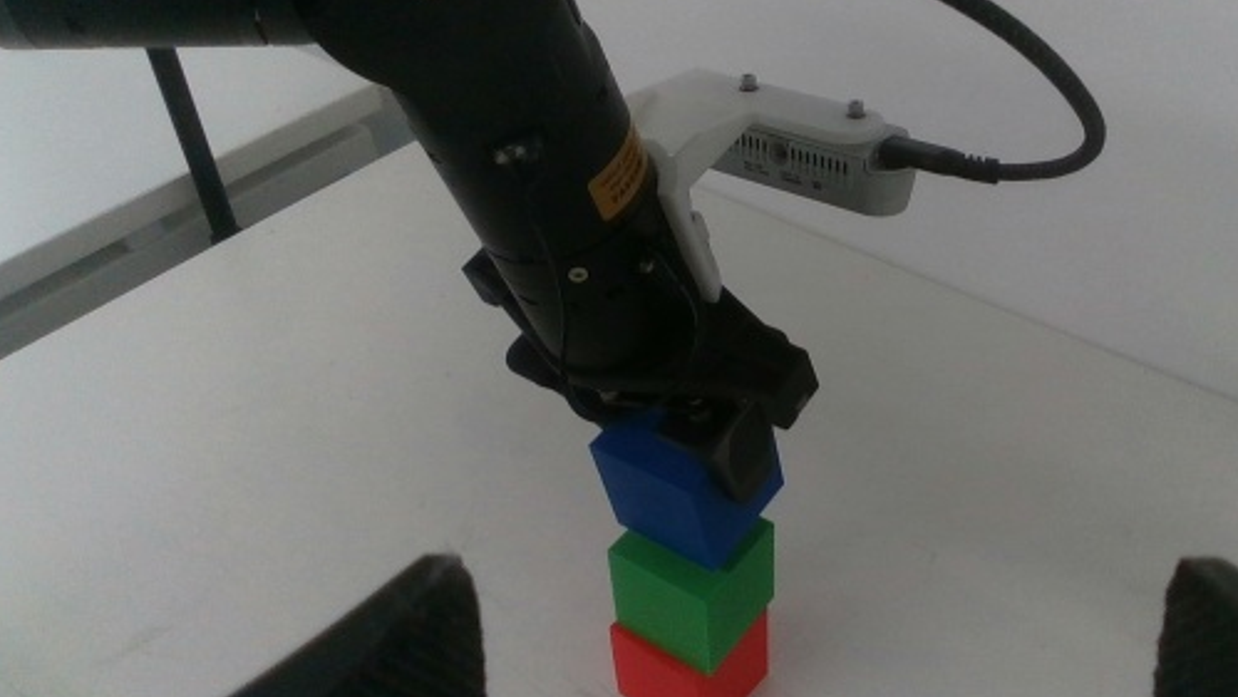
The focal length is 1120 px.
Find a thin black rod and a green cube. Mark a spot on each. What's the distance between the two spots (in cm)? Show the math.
Thin black rod: pixel (224, 207), depth ~ 82.4 cm
Green cube: pixel (685, 606), depth ~ 44.2 cm
Gap in the image plane ~ 41.6 cm
Depth gap = 82.4 - 44.2 = 38.2 cm
Total distance = sqrt(gap in the image plane**2 + depth gap**2) = sqrt(41.6**2 + 38.2**2) = 56.5 cm
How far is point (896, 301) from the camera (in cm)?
73.4
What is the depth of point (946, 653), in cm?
54.1
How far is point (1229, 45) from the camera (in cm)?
56.5
